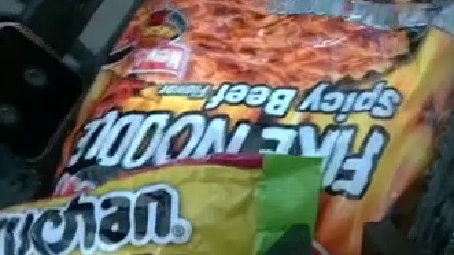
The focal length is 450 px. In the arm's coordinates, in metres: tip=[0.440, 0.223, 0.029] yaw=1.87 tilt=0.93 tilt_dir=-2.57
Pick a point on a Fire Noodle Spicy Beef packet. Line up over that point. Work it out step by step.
Fire Noodle Spicy Beef packet: pixel (303, 93)
Spot straight below the gripper: (333, 238)
Offset right in the image ≈ -0.002 m
Offset up in the image ≈ 0.036 m
Image right, in the arm's axes = (cos(yaw), sin(yaw)) = (cos(1.87), sin(1.87)) = (-0.295, 0.956)
Image up, in the arm's axes = (-sin(yaw), cos(yaw)) = (-0.956, -0.295)
Move = offset right × image right + offset up × image up = -0.002 × (-0.295, 0.956) + 0.036 × (-0.956, -0.295) = (-0.034, -0.013) m
Goal = tip + move = (0.440, 0.223) + (-0.034, -0.013) = (0.406, 0.210) m
Distance to move = √((-0.034)² + (-0.013)²) = 0.036 m
Lined up before the move (within 0.02 m)? 0.036 ≥ 0.02, so no
